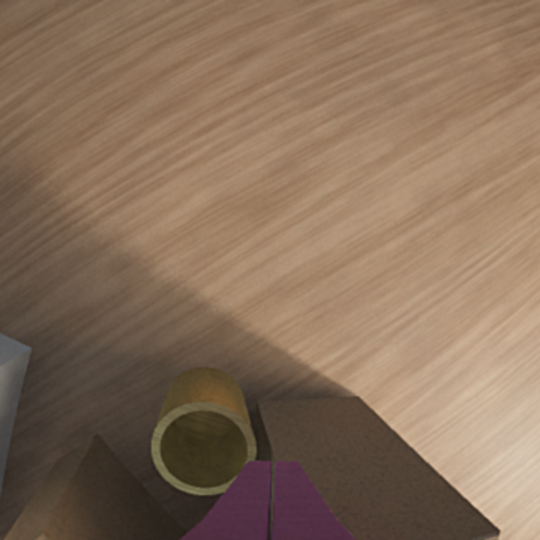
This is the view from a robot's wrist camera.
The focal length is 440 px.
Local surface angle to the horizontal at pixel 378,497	90 deg
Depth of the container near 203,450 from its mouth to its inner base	5 centimeters
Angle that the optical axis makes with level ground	82 deg
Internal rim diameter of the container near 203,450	3 centimeters
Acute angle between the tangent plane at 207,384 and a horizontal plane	89 deg
